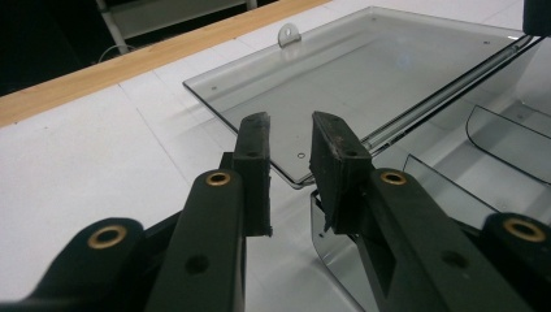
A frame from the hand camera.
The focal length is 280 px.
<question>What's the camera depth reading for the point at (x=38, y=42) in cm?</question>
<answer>120.2 cm</answer>
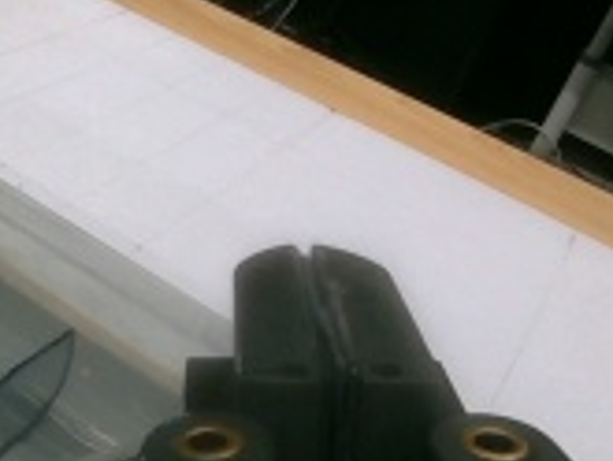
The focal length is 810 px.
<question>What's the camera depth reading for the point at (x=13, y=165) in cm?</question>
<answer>28.0 cm</answer>
